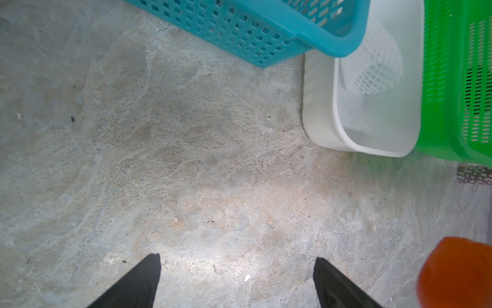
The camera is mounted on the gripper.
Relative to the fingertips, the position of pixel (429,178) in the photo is higher.
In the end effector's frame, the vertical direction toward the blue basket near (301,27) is up.
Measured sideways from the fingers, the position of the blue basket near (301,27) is 1.7 in to the right.
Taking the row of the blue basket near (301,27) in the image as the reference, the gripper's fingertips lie below it.
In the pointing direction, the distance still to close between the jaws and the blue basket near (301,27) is 3.2 in.
